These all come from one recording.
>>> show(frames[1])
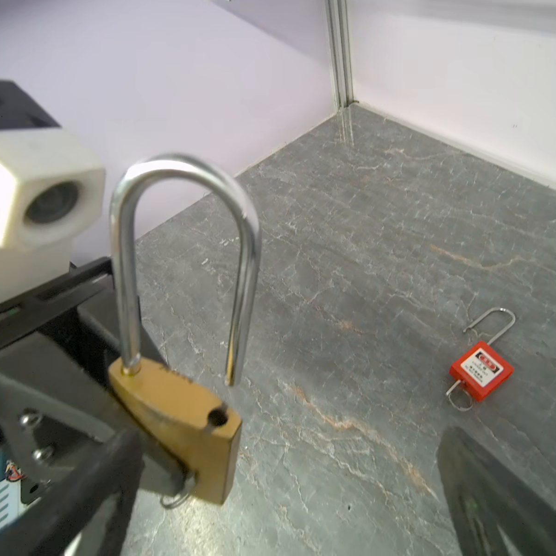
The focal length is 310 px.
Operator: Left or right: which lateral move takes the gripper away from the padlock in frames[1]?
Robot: left
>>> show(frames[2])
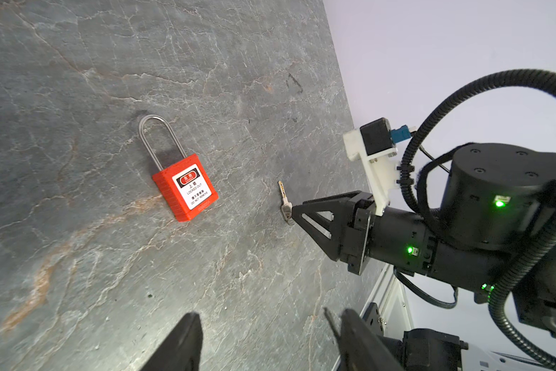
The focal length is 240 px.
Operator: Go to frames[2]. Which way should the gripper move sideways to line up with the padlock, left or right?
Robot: left
